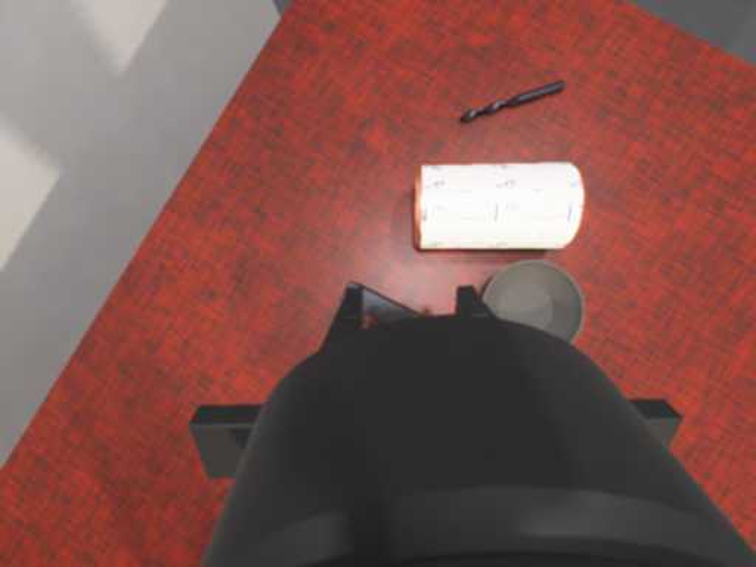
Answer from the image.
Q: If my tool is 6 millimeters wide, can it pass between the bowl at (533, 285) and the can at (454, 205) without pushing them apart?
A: yes
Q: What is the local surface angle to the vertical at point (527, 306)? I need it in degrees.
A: 90
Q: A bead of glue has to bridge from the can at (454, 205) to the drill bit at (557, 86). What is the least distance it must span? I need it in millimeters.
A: 57
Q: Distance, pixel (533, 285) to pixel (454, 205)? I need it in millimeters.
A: 112
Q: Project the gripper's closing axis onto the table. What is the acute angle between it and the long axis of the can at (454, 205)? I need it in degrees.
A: 1
